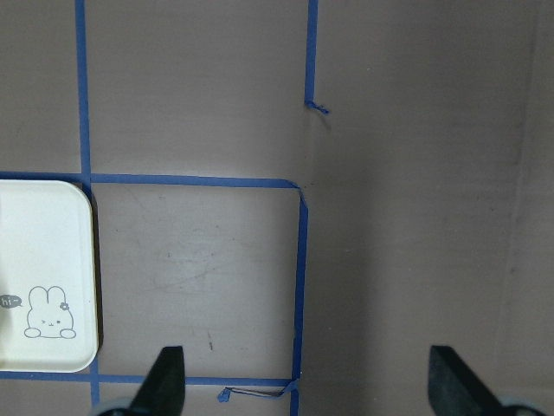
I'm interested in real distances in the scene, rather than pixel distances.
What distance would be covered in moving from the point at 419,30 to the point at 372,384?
404 millimetres

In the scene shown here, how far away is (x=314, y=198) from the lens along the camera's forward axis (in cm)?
44.6

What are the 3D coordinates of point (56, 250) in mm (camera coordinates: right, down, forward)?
(-249, 46, 449)

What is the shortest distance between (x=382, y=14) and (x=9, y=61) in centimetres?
39.2

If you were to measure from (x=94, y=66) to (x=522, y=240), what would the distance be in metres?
0.508

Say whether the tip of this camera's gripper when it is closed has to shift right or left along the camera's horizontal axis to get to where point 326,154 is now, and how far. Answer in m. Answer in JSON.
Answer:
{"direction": "right", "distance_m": 0.040}

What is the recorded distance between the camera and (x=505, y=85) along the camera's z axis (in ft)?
1.410

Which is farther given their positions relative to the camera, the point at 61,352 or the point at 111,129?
the point at 61,352

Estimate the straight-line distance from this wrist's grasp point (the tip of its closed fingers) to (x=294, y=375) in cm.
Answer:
35.0

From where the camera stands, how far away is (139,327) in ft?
1.533

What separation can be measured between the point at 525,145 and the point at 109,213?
46.5 centimetres

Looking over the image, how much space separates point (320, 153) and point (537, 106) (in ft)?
0.787

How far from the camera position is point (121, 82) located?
1.390 feet

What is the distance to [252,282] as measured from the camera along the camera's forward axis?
46.1 cm

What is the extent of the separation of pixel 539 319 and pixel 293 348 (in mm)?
294

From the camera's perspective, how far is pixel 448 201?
1.473 ft

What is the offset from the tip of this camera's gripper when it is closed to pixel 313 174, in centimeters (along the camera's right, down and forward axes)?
(2.6, -9.6, 28.2)

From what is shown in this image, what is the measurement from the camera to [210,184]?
0.442 meters

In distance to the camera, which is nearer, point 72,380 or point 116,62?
point 116,62

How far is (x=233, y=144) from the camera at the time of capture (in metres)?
0.435

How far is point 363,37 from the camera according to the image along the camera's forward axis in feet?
1.376

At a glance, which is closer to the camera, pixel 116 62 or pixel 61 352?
pixel 116 62

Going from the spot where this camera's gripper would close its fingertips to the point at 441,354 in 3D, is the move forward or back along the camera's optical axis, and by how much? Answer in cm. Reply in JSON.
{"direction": "back", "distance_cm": 2.3}

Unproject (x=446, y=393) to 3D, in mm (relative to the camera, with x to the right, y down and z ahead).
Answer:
(55, 60, 132)

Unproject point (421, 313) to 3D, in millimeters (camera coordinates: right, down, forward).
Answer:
(166, 121, 470)
